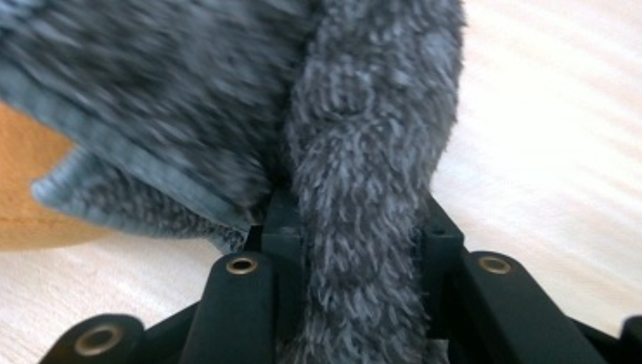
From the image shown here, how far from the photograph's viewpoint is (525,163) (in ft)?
0.442

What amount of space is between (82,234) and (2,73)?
0.219ft

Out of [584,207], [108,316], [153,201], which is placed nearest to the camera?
[108,316]

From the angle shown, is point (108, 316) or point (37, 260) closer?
point (108, 316)

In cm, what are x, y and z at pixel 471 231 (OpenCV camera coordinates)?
(5.0, 1.7, 12.7)

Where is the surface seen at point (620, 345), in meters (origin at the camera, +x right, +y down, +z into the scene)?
(0.049, 0.027, 0.062)

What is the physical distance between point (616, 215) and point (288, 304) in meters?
0.125

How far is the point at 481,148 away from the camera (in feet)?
0.442

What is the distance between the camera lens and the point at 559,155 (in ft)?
0.448

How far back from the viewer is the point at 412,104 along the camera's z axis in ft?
0.253

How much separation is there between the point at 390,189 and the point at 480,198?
0.224ft

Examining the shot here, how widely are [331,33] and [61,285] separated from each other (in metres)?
0.111

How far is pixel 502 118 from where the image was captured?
0.452 feet

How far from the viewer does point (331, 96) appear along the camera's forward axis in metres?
0.080

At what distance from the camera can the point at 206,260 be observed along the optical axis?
4.08 inches

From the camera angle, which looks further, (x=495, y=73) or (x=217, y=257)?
(x=495, y=73)

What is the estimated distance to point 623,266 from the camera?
12.9cm

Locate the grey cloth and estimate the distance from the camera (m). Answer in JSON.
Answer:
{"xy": [362, 198], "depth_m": 0.075}
